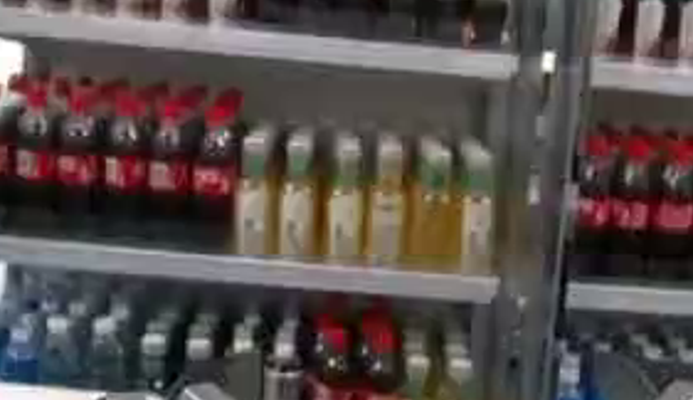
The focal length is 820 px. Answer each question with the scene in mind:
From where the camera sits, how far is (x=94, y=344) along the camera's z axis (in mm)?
1324

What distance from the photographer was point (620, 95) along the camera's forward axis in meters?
1.530

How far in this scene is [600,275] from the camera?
52.66 inches

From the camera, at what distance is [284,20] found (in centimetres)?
132.3

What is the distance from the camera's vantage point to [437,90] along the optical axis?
5.128 feet

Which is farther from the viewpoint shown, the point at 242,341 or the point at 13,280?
the point at 13,280

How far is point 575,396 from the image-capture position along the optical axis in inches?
52.34

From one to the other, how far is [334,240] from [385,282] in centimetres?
10.7

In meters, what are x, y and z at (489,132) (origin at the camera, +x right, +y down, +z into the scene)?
(0.283, -0.134, 1.590)

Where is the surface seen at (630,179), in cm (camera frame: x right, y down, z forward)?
(46.6, -3.5, 131.4)

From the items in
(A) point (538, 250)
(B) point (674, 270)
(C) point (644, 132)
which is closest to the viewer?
(A) point (538, 250)

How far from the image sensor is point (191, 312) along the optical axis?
1.488 m

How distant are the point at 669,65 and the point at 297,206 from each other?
2.151ft

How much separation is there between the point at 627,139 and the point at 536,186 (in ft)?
0.870

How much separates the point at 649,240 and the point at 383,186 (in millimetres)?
453

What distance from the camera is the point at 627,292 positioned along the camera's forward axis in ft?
4.273

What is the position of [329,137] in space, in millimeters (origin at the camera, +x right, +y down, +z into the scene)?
(-28, -109, 1399)

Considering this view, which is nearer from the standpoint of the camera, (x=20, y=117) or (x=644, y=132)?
(x=20, y=117)

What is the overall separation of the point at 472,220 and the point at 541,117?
212 millimetres

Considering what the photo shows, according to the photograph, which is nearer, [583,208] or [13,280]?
[583,208]

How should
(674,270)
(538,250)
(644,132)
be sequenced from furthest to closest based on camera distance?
(644,132), (674,270), (538,250)

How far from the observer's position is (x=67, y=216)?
1.321m

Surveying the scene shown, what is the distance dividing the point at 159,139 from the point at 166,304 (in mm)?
362
